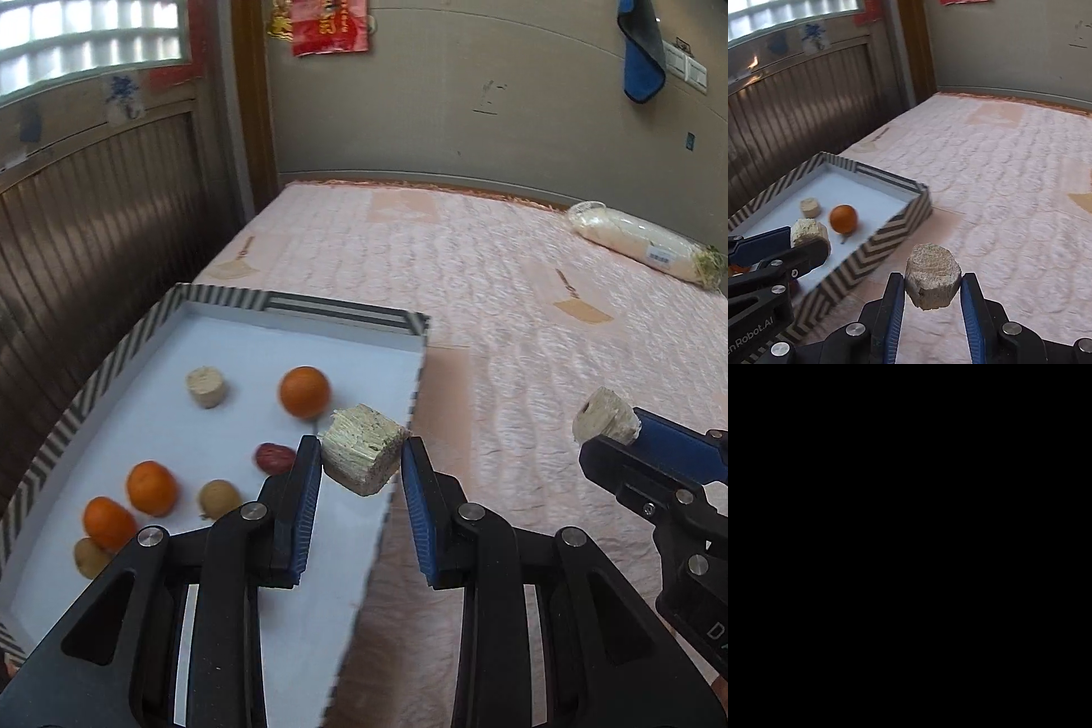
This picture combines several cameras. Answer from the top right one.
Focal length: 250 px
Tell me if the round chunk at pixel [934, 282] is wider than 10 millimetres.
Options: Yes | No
Yes

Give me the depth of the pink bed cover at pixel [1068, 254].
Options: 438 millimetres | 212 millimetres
212 millimetres

